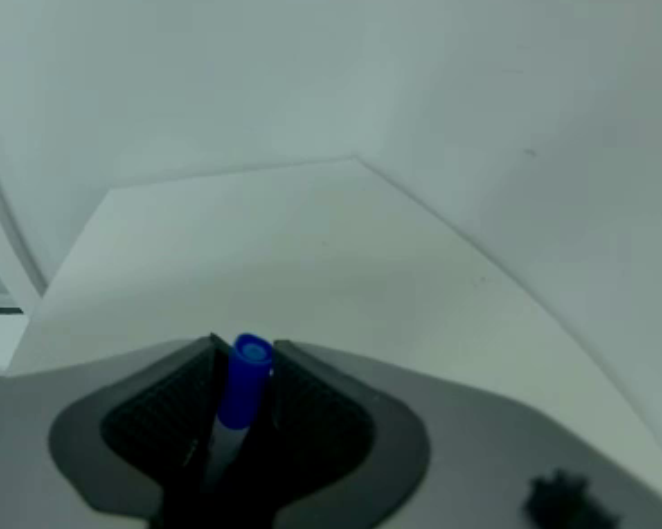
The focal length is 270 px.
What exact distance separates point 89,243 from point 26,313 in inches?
26.49

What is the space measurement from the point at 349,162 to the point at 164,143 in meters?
0.436

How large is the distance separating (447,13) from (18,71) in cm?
82.3

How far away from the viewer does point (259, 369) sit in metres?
0.106

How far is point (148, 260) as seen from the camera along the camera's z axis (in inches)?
12.53

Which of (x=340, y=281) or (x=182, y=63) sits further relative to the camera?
(x=182, y=63)

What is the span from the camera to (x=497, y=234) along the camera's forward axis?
0.391m

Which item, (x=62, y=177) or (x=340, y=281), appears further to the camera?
(x=62, y=177)

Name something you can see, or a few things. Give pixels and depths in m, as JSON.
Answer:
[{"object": "pen", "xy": [243, 387], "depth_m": 0.108}, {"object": "pale table", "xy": [261, 240], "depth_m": 0.382}]

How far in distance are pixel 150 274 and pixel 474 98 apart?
20.30 inches

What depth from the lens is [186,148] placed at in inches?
19.39

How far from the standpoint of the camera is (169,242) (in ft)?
1.156

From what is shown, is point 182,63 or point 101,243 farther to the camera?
point 182,63

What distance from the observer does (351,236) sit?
41.3cm

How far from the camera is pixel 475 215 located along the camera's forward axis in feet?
1.368

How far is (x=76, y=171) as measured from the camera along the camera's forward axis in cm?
40.9

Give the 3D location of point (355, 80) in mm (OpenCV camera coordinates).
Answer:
(78, -412, 547)

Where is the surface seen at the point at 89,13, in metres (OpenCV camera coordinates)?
(-0.423, -0.463, 0.230)
